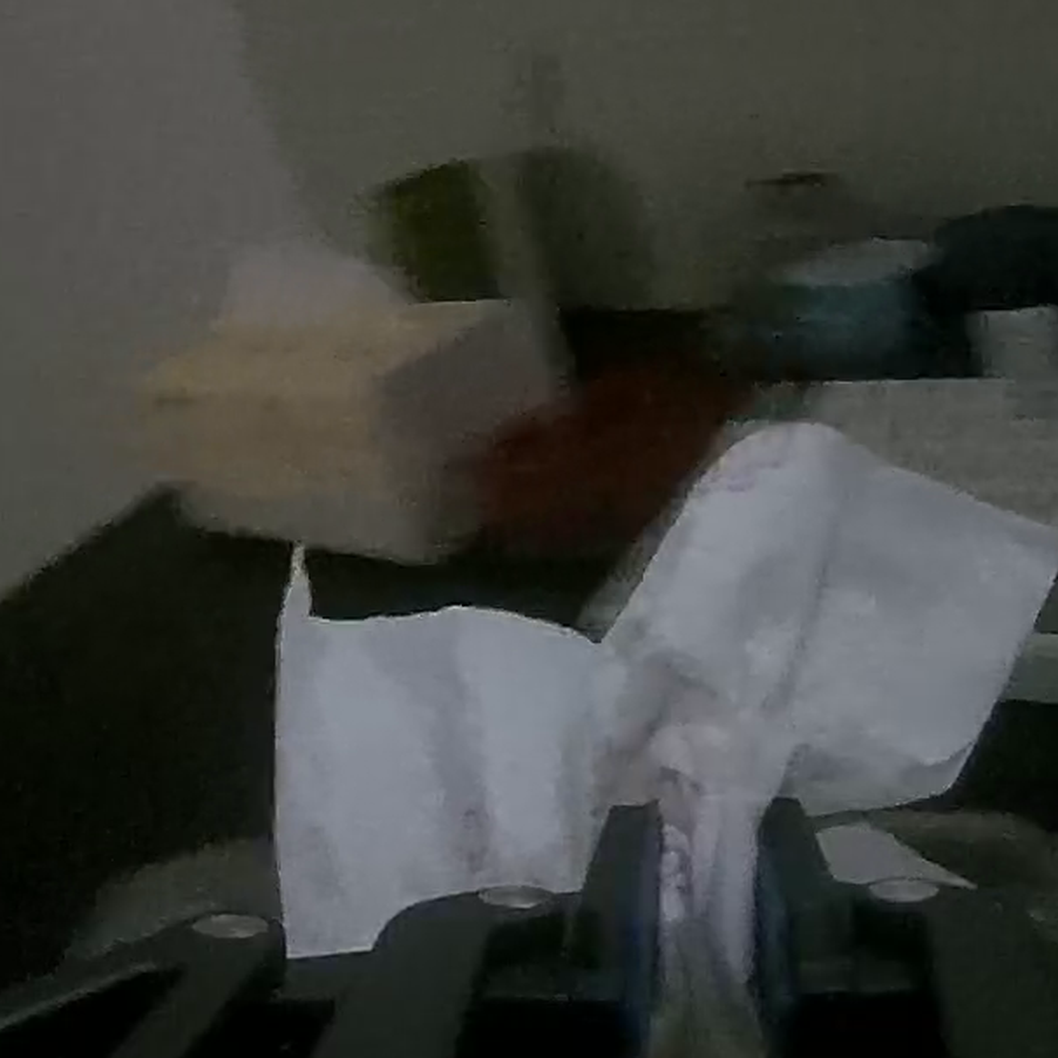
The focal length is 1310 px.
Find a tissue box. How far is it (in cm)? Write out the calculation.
Location: (345, 429)
Opposite edges: (342, 312), (363, 552)
Span in the image = √((363 − 342)² + (552 − 312)²) = 241 px
True span ≈ 9.0 cm
Distance from the camera = focal length × true span ÷ span in the image = 1310 × 9.0 ÷ 241 = 48.9 cm
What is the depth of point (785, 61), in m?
0.584
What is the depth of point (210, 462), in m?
0.503
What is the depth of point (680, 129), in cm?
62.5
